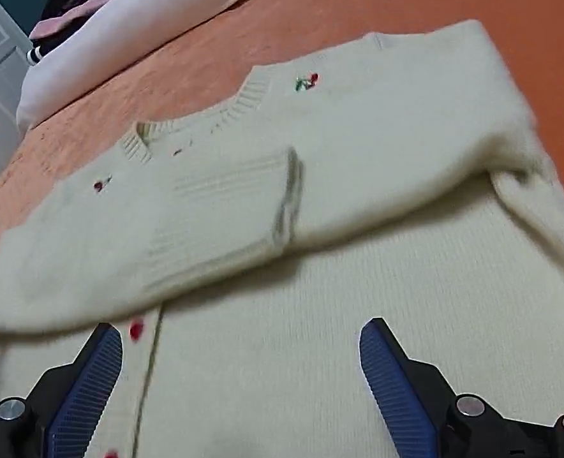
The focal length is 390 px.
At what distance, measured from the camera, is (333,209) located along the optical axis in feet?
0.692

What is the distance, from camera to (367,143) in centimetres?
23.2

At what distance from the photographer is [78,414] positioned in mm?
75

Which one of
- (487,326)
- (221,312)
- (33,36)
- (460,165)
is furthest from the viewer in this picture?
(33,36)

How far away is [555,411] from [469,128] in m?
0.136

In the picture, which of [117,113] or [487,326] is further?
[117,113]

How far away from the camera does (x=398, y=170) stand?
7.93 inches

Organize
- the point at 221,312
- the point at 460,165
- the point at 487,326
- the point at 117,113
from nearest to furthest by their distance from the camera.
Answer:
the point at 487,326 < the point at 460,165 < the point at 221,312 < the point at 117,113

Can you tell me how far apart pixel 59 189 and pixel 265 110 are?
267 millimetres

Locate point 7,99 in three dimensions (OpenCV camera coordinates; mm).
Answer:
(-1249, -604, 1431)

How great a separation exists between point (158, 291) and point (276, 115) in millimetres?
167

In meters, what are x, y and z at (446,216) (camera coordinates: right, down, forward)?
(0.081, -0.006, 0.182)

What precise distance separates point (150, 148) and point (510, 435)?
38.2 cm

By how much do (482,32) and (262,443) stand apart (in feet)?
0.955

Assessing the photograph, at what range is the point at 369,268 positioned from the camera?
0.185 metres

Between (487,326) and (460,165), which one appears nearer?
(487,326)

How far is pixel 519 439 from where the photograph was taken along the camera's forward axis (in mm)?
67

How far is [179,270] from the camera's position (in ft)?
0.755

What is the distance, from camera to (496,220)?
0.167 metres

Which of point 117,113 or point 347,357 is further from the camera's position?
point 117,113

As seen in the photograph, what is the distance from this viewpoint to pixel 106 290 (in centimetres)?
25.1

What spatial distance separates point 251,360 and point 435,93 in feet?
0.609

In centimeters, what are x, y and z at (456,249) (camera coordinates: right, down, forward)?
(8.0, 0.9, 16.9)
